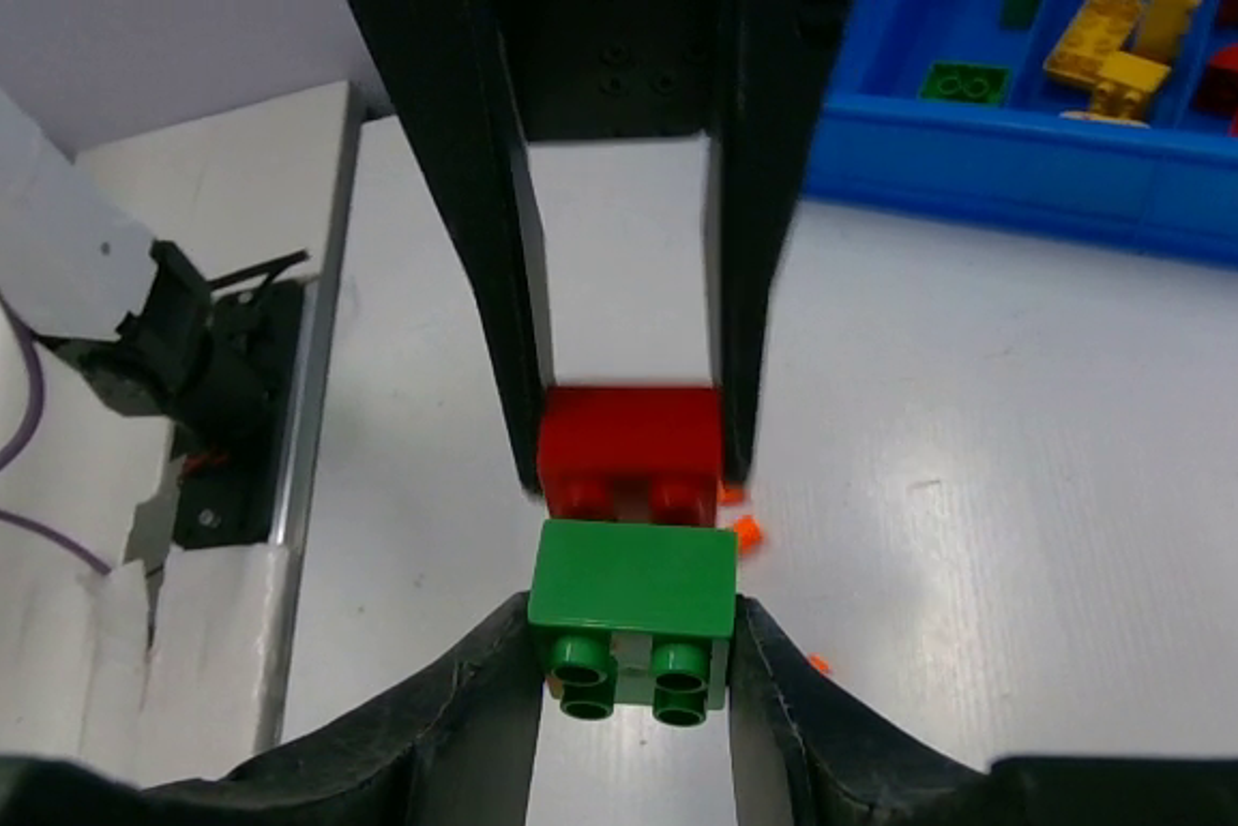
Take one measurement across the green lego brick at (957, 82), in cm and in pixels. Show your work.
Real size ≈ 4.6 cm
Edge pixels: (928, 79), (1007, 87)
Size in the image = sqrt((1007 - 928)^2 + (87 - 79)^2) = 79 px
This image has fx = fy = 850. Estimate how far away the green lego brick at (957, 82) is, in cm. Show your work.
Depth = focal length * real size / size in the image = 850 * 4.6 / 79 = 49.5 cm
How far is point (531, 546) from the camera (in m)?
0.493
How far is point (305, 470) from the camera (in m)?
0.556
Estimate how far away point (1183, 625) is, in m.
0.390
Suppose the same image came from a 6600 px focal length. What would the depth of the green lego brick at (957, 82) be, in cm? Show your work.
Depth = focal length * real size / size in the image = 6600 * 4.6 / 79 = 384.3 cm
